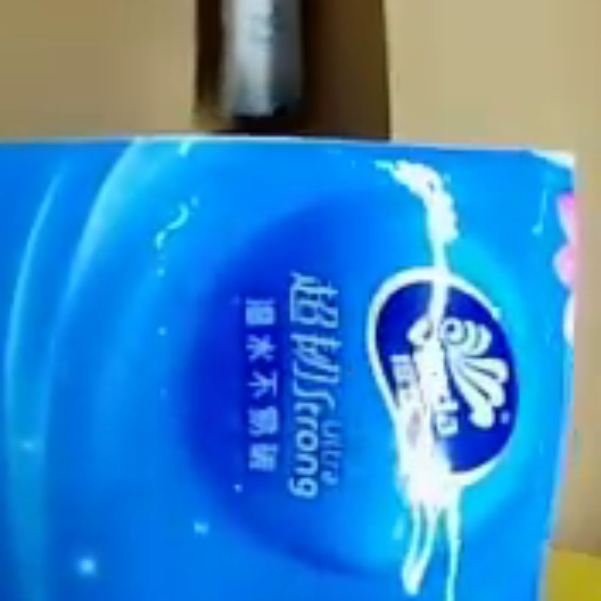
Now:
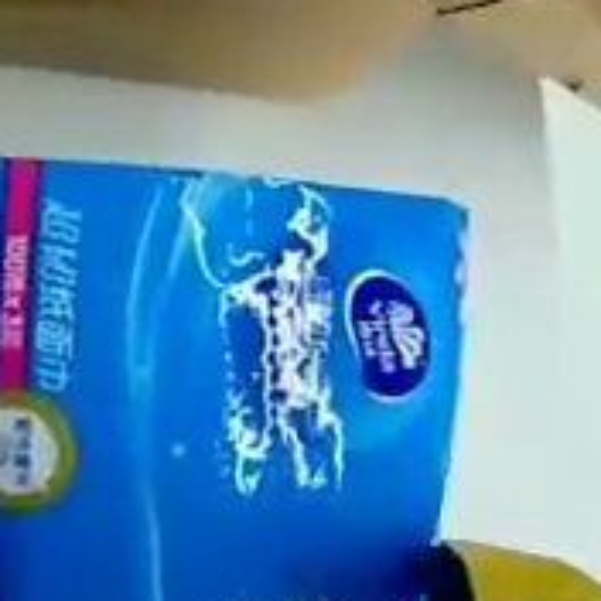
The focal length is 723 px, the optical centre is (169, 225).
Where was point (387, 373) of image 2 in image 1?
moved
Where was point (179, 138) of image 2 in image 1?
hidden
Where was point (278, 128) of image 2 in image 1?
hidden
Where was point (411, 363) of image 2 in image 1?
moved
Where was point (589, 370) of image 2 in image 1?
out of view
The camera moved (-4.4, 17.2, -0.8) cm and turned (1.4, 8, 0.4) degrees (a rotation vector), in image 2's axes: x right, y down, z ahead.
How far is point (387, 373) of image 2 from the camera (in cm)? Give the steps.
Match in image 1: it moved, so can't triangulate
Depth by eye: about 11.6 cm
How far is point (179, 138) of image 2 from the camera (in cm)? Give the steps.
Match in image 1: hidden, so can't triangulate
Depth by eye: about 25.6 cm
